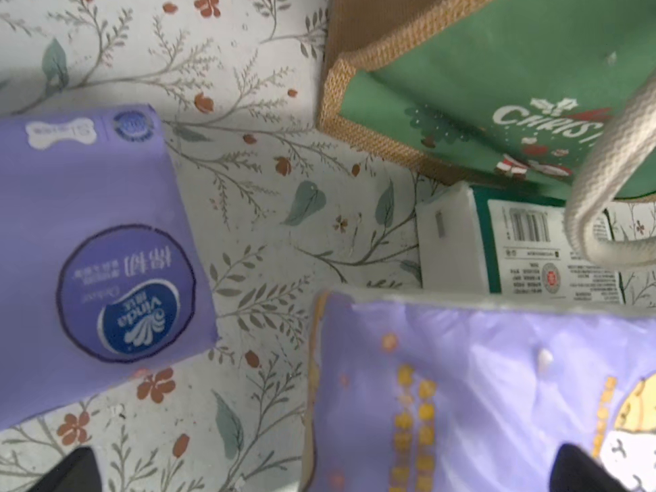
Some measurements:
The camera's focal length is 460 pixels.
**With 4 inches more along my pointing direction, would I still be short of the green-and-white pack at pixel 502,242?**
yes

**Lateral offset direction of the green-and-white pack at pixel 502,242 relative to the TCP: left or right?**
right

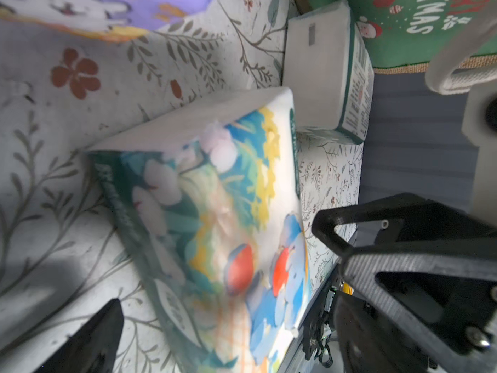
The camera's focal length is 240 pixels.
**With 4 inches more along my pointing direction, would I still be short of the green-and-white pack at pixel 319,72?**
yes

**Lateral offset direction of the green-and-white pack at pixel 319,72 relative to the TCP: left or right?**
right

